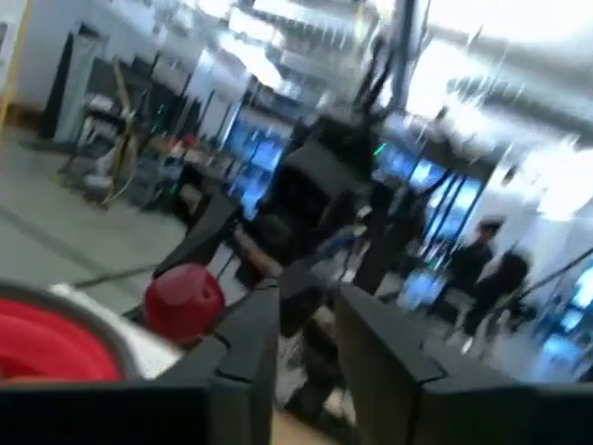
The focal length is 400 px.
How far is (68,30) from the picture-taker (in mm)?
5111

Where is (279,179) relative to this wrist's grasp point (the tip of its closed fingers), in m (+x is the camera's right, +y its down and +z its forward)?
(-0.015, -0.051, 0.179)

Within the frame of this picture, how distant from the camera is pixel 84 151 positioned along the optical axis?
4.934 metres

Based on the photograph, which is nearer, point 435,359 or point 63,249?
point 435,359

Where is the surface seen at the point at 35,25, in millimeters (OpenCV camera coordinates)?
(-3525, -2660, 5121)

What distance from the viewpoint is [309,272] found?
267 millimetres

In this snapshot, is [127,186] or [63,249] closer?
[63,249]

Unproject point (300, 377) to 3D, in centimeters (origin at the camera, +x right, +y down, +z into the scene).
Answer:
(0.7, 30.7, 79.0)

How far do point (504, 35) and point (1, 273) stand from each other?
3.966 metres

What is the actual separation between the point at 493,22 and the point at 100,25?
15.161 ft

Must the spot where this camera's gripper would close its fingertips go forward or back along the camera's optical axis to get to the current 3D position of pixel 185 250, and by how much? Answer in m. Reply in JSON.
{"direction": "forward", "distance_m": 0.142}

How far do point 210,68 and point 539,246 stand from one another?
421.6 centimetres

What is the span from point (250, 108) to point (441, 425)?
5.083 metres

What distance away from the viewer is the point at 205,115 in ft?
16.465

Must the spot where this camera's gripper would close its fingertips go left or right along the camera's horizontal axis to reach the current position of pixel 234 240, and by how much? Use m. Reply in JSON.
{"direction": "left", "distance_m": 0.050}

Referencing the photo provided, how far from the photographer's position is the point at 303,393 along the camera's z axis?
708 millimetres

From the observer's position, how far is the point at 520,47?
3.330 meters

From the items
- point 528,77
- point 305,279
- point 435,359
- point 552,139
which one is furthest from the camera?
point 552,139

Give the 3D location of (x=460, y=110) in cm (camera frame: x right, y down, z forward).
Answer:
(161.7, -111.1, 409.7)

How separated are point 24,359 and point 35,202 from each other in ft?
12.715

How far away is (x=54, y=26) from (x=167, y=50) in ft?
5.352

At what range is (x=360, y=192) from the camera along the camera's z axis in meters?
0.282

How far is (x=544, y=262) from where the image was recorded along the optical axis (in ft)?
13.694

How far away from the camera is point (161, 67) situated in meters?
5.050

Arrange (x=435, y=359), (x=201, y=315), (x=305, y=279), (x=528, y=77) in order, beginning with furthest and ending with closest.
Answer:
(x=528, y=77), (x=305, y=279), (x=201, y=315), (x=435, y=359)

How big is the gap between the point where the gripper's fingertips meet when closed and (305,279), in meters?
0.153
